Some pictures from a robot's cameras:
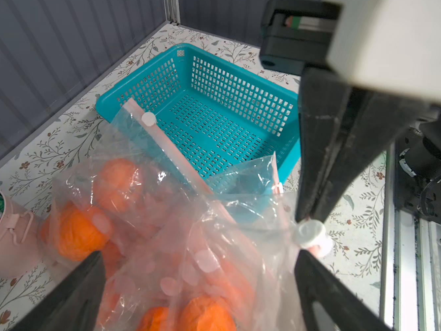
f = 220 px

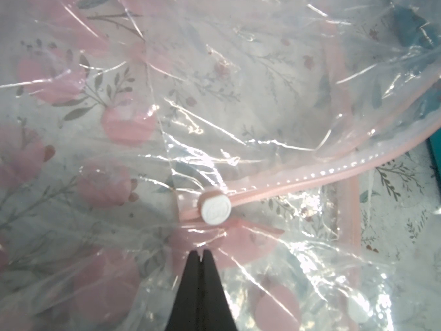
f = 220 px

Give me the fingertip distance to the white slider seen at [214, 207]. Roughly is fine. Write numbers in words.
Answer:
Twenty-five millimetres.
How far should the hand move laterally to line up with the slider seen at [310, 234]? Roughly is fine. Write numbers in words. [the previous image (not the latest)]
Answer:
Sixty-two millimetres right.
